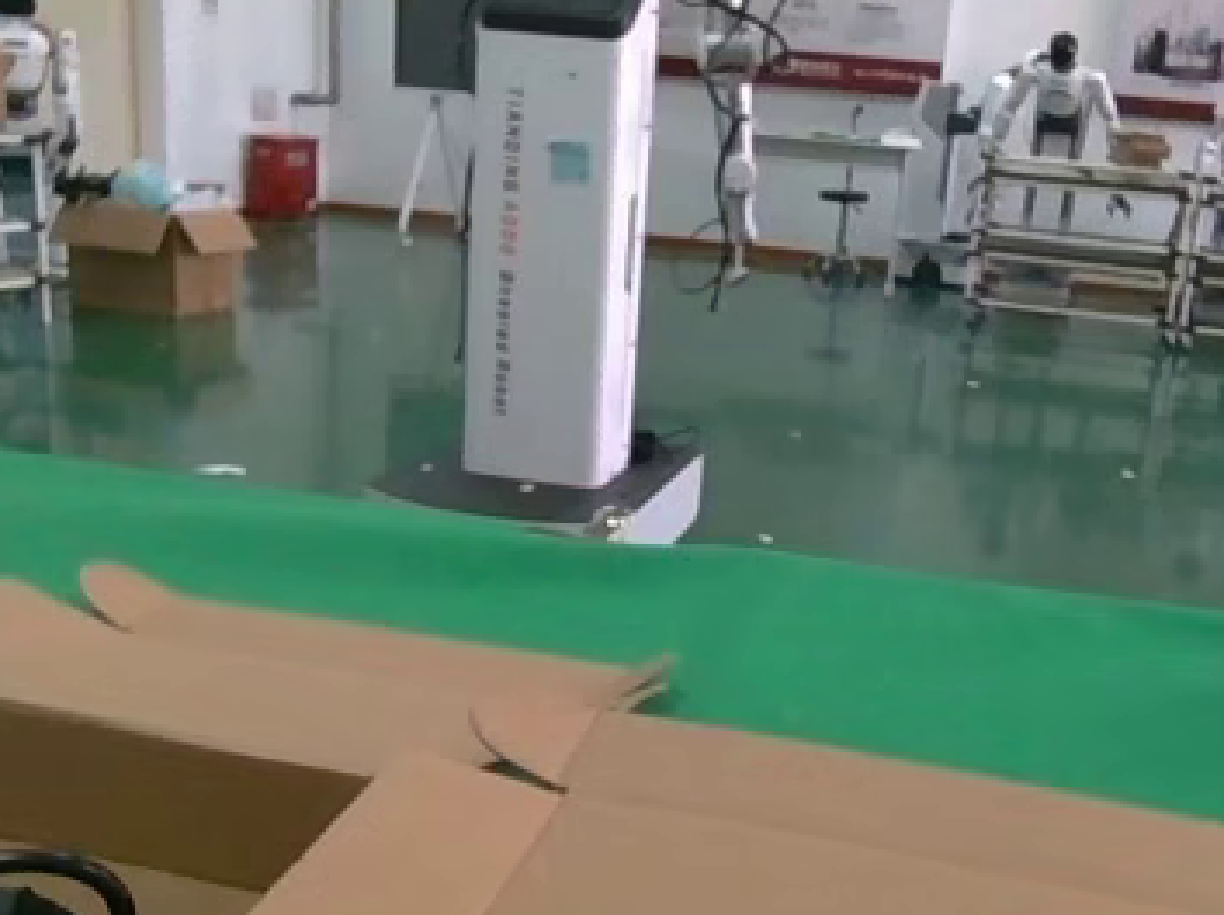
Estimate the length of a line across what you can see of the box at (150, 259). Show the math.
True size ≈ 60.1 cm
Opposite edges: (75, 255), (241, 266)
Apparent size = √((241 - 75)² + (266 - 255)²) = 166 px
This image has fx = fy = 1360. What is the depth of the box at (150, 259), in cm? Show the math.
Distance from the camera = focal length · true size / apparent size = 1360 · 60.1 / 166 = 492.4 cm
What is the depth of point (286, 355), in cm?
464.1
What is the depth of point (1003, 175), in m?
5.960
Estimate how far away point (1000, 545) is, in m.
3.404
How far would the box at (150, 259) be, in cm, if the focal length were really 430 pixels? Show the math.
Distance from the camera = focal length · true size / apparent size = 430 · 60.1 / 166 = 155.7 cm
